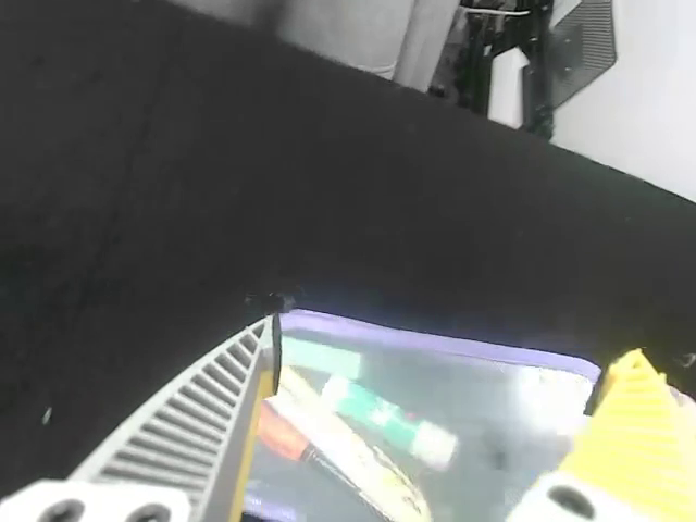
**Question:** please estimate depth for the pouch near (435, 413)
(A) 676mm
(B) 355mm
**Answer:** B

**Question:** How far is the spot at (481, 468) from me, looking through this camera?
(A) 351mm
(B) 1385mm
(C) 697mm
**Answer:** A

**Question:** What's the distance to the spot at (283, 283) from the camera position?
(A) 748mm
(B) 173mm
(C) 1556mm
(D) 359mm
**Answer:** D

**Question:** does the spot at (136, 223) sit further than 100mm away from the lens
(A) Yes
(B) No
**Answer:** A

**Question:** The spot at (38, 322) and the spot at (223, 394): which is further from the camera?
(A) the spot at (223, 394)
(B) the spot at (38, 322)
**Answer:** B

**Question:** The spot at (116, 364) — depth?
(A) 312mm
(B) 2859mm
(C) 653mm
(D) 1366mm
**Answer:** A

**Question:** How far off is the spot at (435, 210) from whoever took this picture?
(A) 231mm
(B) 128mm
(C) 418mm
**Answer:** C

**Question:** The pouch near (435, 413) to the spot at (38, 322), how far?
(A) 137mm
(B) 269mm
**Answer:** B

